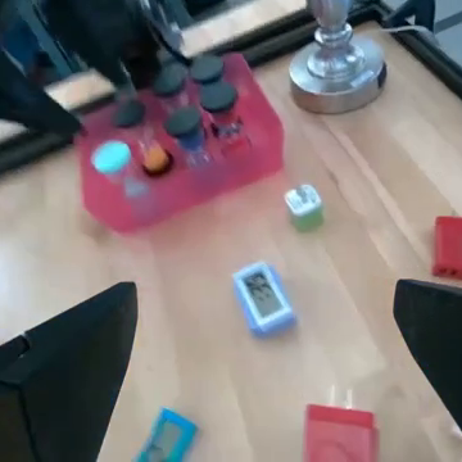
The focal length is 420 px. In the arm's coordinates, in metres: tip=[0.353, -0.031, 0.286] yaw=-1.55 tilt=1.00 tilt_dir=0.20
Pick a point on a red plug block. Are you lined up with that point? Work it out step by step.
Red plug block: at (460, 232)
Going straight down, the gripper lands at: (333, 438)
Offset right in the picture ≈ 0.139 m
Offset up in the picture ≈ 0.179 m
Picture right, in the arm's axes = (cos(yaw), sin(yaw)) = (cos(-1.55), sin(-1.55)) = (0.021, -1.000)
Picture up, in the arm's axes = (-sin(yaw), cos(yaw)) = (1.000, 0.021)
Move = offset right · picture right + offset up · picture up = 0.139 · (0.021, -1.000) + 0.179 · (1.000, 0.021) = (0.182, -0.135) m
Target = tip + move = (0.353, -0.031) + (0.182, -0.135) = (0.535, -0.166) m
Length of the move = √(0.182² + (-0.135)²) = 0.227 m
Lined up (within 0.02 m)? 0.227 ≥ 0.02, so no
